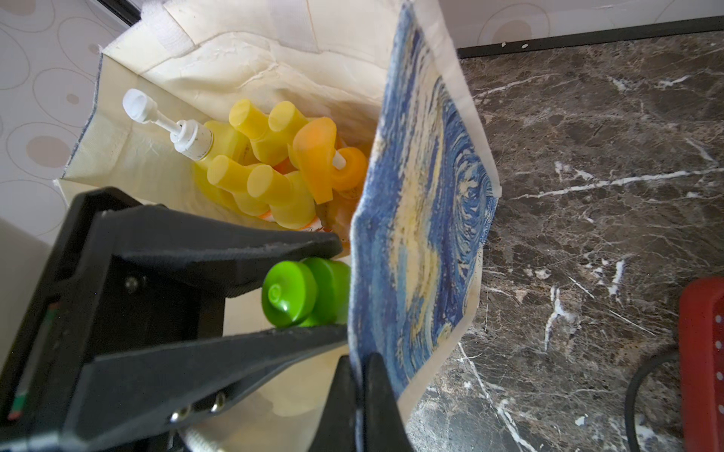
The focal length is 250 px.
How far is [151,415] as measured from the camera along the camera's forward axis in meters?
0.072

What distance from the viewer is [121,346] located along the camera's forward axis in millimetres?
86

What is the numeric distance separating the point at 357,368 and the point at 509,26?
1.732ft

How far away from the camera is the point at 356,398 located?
7.6 centimetres

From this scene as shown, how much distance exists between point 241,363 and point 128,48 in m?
0.286

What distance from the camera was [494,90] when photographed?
0.394 meters

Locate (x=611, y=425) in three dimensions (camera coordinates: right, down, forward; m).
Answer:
(0.262, 0.197, 0.264)

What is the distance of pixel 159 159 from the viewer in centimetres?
27.1

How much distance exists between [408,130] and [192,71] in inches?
9.88

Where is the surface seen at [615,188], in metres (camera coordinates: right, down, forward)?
(0.312, -0.041, 0.309)

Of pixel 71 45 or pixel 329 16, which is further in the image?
pixel 71 45

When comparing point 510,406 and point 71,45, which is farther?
point 71,45

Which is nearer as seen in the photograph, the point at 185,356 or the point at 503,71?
the point at 185,356

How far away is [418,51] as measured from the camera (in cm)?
8.4

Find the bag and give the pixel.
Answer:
(424,196)

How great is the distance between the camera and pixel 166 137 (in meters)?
0.272

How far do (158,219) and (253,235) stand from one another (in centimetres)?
3.5

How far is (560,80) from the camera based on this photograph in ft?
1.182
